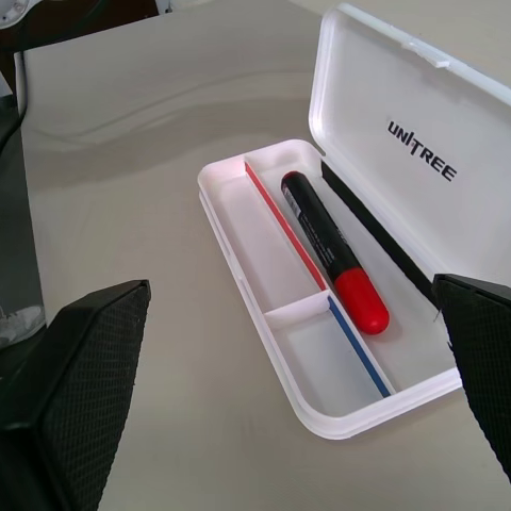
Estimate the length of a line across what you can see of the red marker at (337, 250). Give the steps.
Real size ≈ 1.8 cm
Opposite edges: (320, 261), (348, 245)
Size in the image = √((348 - 320)² + (261 - 245)²) = 32 px
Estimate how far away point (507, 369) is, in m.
0.07
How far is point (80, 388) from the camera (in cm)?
6.4
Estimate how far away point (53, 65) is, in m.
0.48
